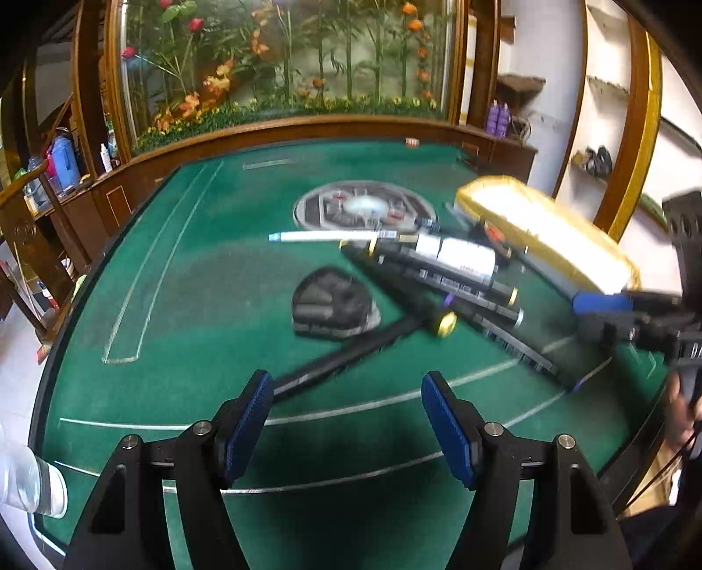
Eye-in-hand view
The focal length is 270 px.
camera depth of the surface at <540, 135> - 112.7cm
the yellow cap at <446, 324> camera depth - 17.8cm
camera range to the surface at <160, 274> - 25.7cm
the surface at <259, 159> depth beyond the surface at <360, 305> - 33.5cm
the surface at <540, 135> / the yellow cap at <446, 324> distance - 184.8cm
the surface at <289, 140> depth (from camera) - 110.9cm
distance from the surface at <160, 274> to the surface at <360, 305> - 23.7cm
